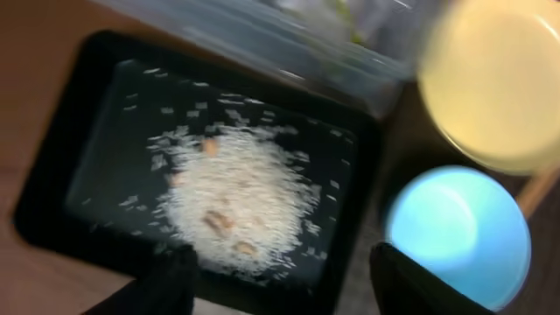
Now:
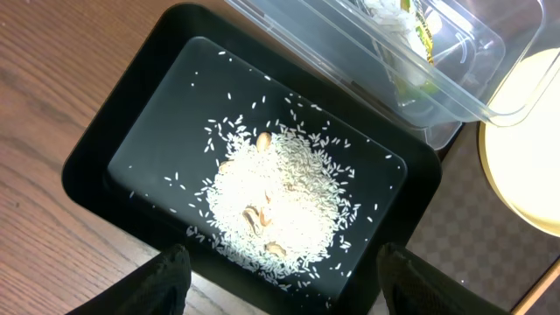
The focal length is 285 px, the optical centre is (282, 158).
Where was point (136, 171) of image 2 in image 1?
[94, 202]
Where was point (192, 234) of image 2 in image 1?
[162, 250]
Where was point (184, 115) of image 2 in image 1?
[129, 139]
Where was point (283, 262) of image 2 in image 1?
[257, 259]
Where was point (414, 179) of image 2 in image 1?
[365, 149]
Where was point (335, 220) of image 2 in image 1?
[298, 207]
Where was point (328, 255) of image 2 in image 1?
[300, 243]
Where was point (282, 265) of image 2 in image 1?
[255, 262]
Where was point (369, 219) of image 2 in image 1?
[332, 198]
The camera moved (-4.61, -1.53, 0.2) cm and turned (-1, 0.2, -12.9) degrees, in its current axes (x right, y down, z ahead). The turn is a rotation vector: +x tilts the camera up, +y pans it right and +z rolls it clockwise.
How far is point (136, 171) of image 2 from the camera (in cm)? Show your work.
In image 1: (94, 202)
Lens distortion: small
Corrected for the turn = (94, 202) rotated by (1, -0.2, 12.9) degrees = (88, 154)
Parallax in x = 88 - 136 = -48 px
Pixels from centre = 88 - 282 = -194 px
Depth = (focal length * move right - pixels from centre * move ahead) / parallax = (285 * (-4.61) - (-194) * 0.2) / (-48) = (-1313.85 - (-38.8)) / (-48) = -1275.05 / (-48) = 26.6 cm
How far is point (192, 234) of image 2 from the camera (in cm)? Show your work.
In image 1: (162, 250)
Lens distortion: small
Corrected for the turn = (162, 250) rotated by (1, -0.2, 12.9) degrees = (144, 216)
Parallax in x = 144 - 192 = -48 px
Pixels from centre = 144 - 282 = -138 px
Depth = (focal length * move right - pixels from centre * move ahead) / parallax = (285 * (-4.61) - (-138) * 0.2) / (-48) = (-1313.85 - (-27.6)) / (-48) = -1286.25 / (-48) = 26.8 cm
